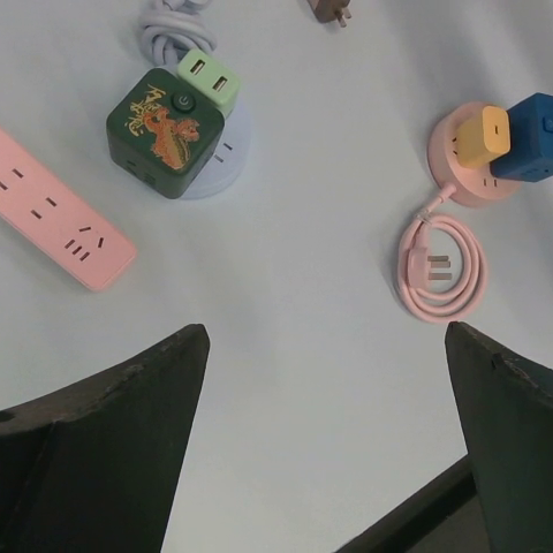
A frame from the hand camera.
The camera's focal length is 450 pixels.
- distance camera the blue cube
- roughly 391 millimeters
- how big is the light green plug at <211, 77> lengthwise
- roughly 43 millimeters
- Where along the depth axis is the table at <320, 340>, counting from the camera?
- roughly 393 millimeters
